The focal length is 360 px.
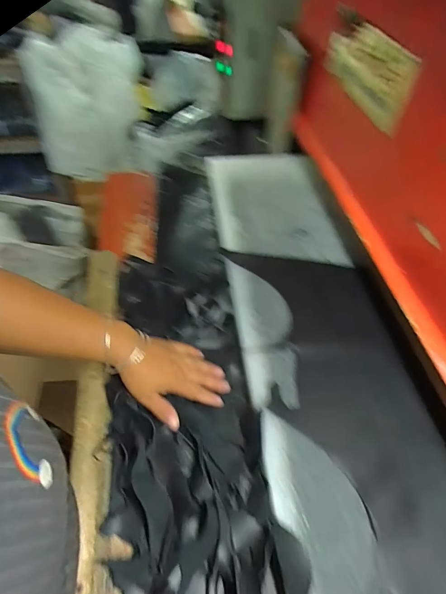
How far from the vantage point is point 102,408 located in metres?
0.472

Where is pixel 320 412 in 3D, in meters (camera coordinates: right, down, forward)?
(0.135, 0.160, 0.494)

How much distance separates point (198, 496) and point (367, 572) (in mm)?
201

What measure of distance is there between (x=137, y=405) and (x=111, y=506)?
0.117 meters

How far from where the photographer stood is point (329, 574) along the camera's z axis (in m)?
0.382

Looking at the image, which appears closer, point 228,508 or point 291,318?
point 228,508

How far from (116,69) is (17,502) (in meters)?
1.287

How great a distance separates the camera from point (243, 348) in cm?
55.0

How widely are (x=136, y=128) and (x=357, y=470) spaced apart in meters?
1.094

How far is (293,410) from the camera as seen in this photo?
49.6 centimetres

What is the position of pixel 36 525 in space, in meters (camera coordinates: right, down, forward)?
(-0.122, 0.149, 0.234)

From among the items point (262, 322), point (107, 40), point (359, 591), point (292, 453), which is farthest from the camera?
point (107, 40)

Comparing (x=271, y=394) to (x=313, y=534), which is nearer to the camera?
(x=313, y=534)

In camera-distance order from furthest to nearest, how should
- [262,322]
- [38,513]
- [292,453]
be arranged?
[262,322] → [292,453] → [38,513]

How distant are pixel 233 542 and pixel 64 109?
1240mm

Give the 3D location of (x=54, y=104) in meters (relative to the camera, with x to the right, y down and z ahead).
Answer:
(-0.527, -0.600, 1.117)

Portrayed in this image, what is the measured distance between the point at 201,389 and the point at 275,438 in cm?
12.2

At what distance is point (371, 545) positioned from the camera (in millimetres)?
405

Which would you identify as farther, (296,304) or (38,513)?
(296,304)

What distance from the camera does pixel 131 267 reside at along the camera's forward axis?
0.638 meters

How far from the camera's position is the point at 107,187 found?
1.379 meters

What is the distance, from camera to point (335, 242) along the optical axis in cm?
70.9

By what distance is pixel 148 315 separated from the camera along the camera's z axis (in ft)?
1.945
